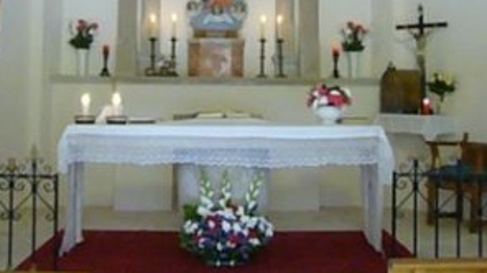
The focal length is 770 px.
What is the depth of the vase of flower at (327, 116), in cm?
651.2
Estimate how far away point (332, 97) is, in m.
6.598
